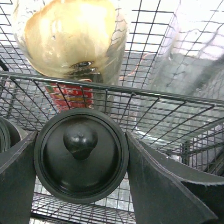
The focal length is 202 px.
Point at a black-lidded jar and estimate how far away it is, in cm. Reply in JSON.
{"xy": [80, 156], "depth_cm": 11.3}
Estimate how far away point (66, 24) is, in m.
0.094
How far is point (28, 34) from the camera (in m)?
0.107
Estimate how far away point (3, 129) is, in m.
0.149
